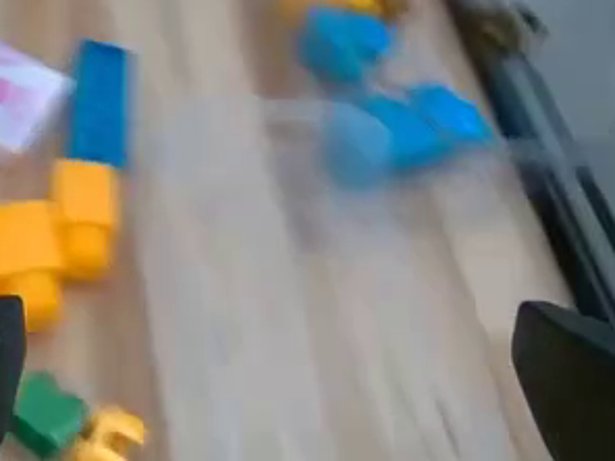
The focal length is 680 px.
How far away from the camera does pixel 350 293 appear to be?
0.432 metres

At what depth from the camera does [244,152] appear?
448 millimetres

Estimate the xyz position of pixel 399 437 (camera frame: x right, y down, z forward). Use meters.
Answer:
(0.050, 0.116, 0.397)

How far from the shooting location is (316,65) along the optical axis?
50.5 cm

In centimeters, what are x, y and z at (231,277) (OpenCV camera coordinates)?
(-4.5, 2.7, 39.6)

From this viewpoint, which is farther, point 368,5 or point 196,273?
point 368,5

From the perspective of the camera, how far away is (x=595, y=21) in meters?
2.871

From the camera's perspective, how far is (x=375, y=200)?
0.483 metres

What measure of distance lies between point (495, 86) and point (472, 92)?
0.020 meters

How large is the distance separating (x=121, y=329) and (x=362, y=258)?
172mm

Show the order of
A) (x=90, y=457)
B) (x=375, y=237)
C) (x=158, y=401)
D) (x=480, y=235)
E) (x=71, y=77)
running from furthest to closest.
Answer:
(x=480, y=235) > (x=375, y=237) > (x=71, y=77) > (x=158, y=401) > (x=90, y=457)

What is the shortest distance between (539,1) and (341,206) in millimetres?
2605

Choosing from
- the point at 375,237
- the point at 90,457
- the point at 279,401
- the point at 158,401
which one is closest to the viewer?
the point at 90,457

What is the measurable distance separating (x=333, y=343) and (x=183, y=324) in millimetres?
93

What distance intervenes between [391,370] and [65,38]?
0.969 feet

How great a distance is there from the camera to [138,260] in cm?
37.0

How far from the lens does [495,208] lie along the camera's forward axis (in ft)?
1.776

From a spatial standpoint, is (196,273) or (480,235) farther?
(480,235)

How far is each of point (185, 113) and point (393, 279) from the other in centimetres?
17.5

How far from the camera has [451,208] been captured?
0.517 m

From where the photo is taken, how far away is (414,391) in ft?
1.371

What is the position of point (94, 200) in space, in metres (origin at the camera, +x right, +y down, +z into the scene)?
(-0.110, -0.016, 0.340)
